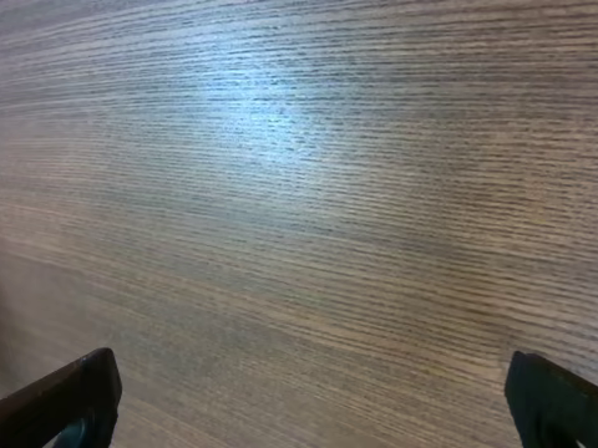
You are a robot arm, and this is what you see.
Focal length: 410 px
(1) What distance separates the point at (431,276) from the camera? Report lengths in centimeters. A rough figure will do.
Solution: About 15 centimeters.
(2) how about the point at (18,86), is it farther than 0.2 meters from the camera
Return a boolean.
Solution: True
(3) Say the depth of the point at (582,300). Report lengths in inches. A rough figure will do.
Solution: It's 5 inches away.
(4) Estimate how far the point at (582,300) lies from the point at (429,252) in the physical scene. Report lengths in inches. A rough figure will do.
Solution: Roughly 2 inches.
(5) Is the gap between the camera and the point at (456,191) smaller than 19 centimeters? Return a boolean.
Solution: True
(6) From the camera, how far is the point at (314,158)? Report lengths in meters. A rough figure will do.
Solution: 0.17 meters, roughly.
